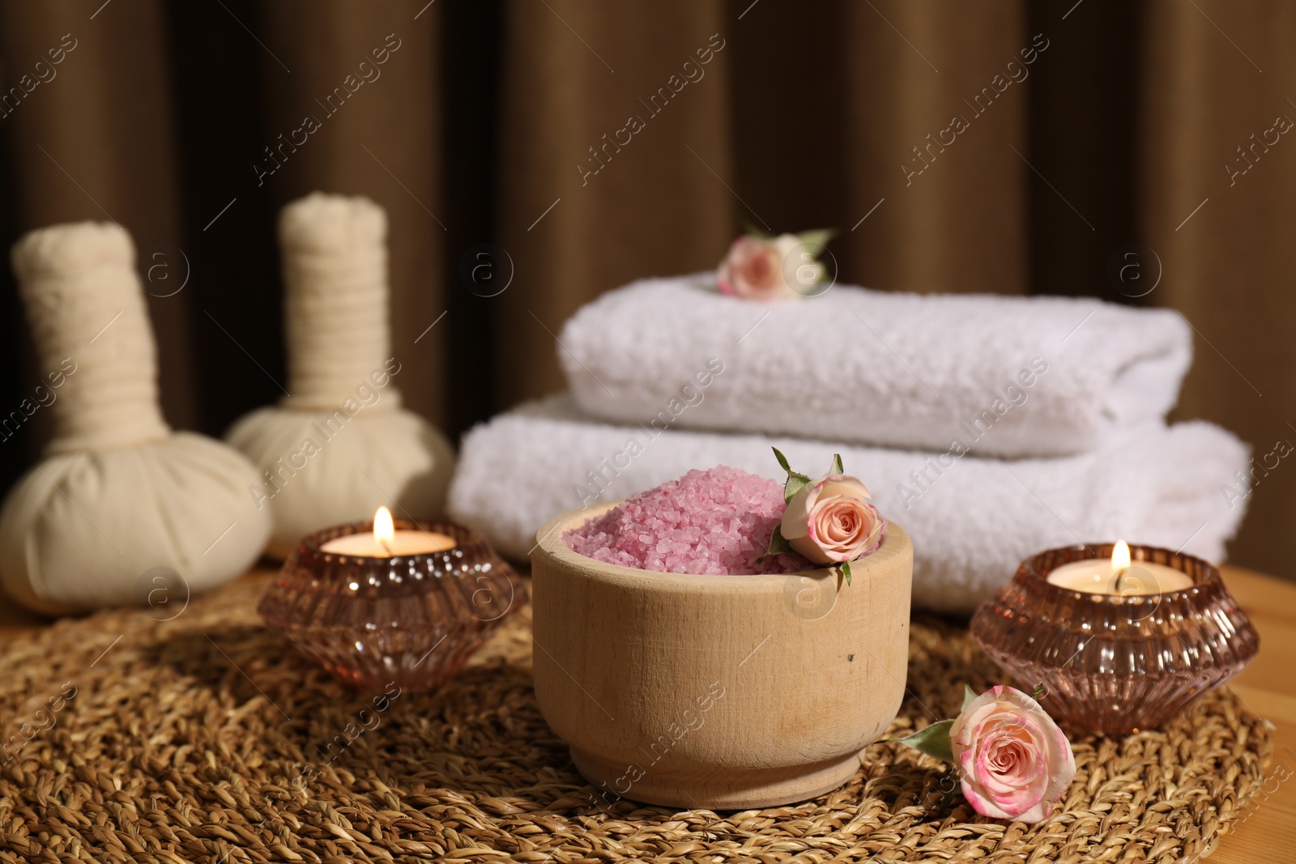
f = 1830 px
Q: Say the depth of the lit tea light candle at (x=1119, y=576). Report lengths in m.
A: 0.522 m
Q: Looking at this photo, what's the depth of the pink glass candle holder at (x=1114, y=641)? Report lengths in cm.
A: 50.6 cm
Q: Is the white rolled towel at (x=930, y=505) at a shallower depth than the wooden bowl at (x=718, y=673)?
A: No
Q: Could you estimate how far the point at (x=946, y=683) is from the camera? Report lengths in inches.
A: 21.7 in
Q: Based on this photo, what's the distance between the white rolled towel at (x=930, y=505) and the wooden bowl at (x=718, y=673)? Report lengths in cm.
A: 15.3 cm
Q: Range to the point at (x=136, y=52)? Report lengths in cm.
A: 69.9 cm
